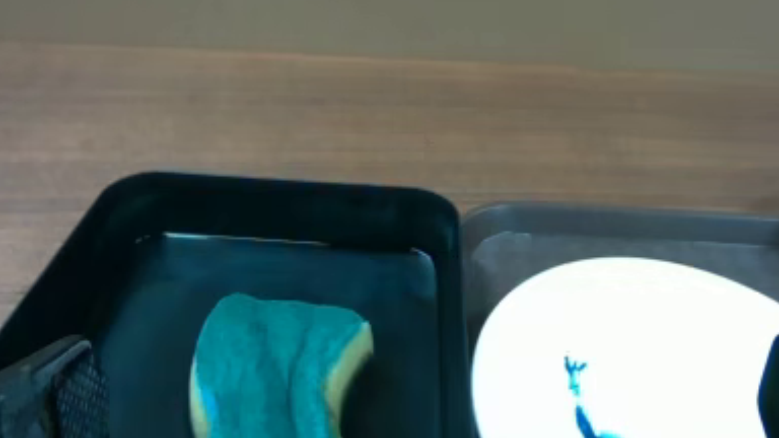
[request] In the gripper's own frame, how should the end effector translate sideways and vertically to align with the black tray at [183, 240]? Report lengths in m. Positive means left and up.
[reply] [+0.138, -0.137]
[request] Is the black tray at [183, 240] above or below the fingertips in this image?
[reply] above
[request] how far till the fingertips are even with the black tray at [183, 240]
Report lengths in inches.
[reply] 9.1
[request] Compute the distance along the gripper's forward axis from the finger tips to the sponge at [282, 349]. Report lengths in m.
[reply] 0.131
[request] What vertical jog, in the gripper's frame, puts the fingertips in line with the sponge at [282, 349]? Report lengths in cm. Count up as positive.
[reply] -12.1
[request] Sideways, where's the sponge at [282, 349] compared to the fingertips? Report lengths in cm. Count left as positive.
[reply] +6.1
